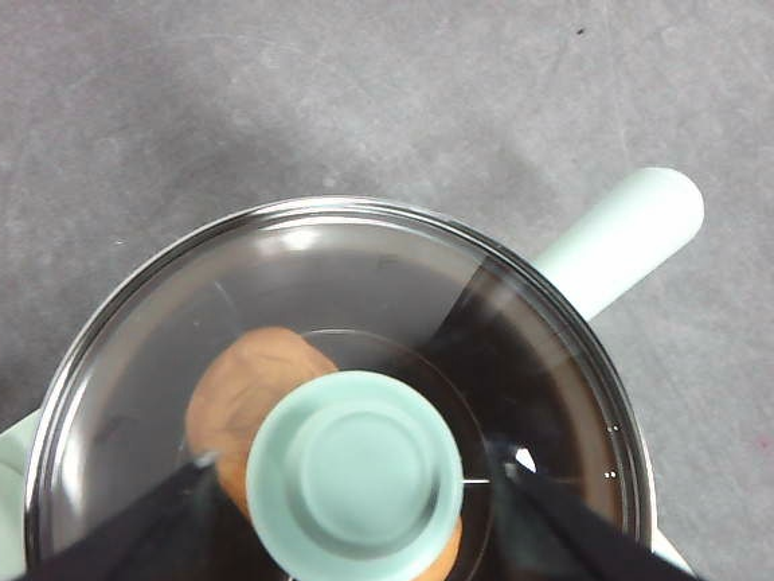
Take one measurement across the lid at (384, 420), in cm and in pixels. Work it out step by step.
True size ≈ 15.8 cm
Endpoints: (42, 423), (632, 418)
Apparent size = √((632 - 42)² + (423 - 418)²) = 590 px
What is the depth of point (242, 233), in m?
0.174
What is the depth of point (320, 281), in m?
0.183
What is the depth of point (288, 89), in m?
0.353
